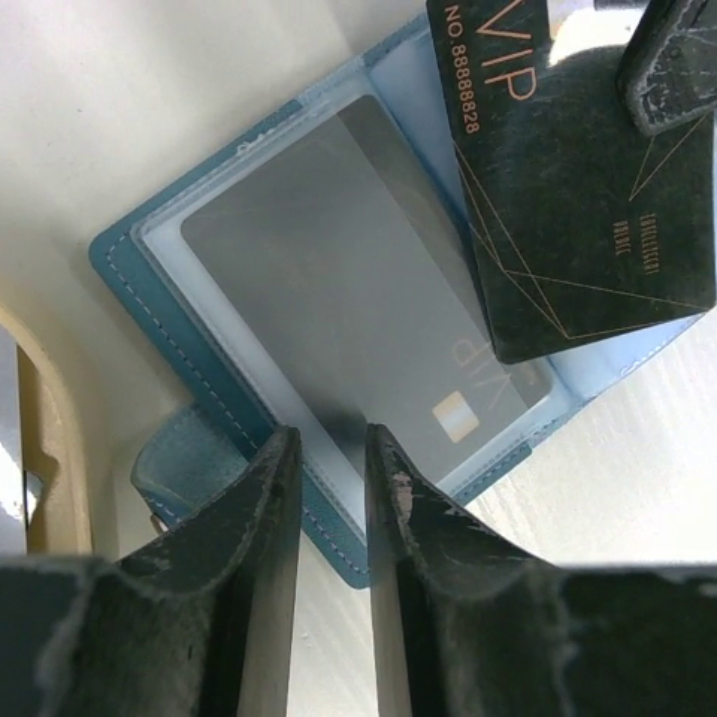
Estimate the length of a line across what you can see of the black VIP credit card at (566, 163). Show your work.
Real size: about 5.5 cm
Endpoints: (464, 183), (713, 135)
Size in pixels = sqrt((713 - 464)^2 + (183 - 135)^2) = 254 px
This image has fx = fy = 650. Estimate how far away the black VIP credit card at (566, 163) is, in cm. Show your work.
Depth = focal length * real size / size in pixels = 650 * 5.5 / 254 = 14.1 cm
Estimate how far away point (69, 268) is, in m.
0.142
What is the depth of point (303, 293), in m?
0.145
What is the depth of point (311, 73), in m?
0.150
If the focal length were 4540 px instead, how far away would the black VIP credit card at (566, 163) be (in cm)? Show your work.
Depth = focal length * real size / size in pixels = 4540 * 5.5 / 254 = 98.3 cm
